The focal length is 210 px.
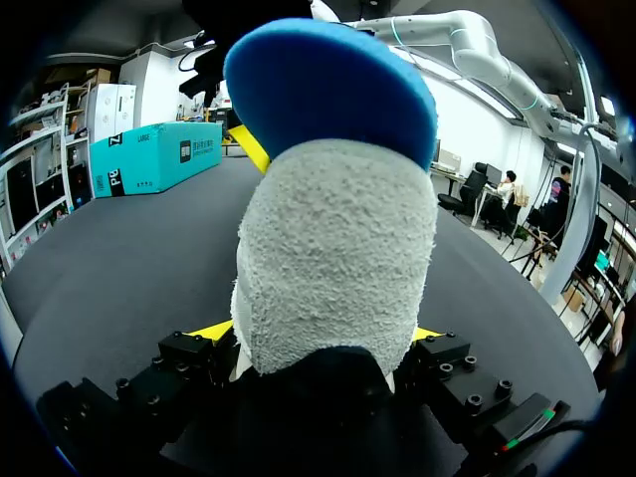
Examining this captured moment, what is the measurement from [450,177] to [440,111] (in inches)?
49.42

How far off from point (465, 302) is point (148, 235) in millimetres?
384

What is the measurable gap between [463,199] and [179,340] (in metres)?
3.40

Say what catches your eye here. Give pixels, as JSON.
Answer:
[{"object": "blue underside", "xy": [327, 84]}]

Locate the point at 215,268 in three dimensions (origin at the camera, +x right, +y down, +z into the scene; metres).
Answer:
(-0.096, 0.028, 0.180)

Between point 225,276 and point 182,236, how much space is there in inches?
4.08

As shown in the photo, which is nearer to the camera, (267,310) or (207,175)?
(267,310)

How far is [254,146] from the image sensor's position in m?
0.09

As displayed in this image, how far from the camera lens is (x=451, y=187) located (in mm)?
2827

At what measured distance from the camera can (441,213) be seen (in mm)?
451

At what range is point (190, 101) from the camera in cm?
240.8

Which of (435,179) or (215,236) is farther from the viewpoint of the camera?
(435,179)

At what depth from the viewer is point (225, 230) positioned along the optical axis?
24.7 cm

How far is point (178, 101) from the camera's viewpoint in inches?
93.05

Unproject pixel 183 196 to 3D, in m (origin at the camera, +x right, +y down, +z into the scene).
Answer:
(-0.263, -0.084, 0.347)

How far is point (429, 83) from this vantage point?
245.9cm

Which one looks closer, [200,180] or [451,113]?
[200,180]

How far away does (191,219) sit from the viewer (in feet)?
0.86
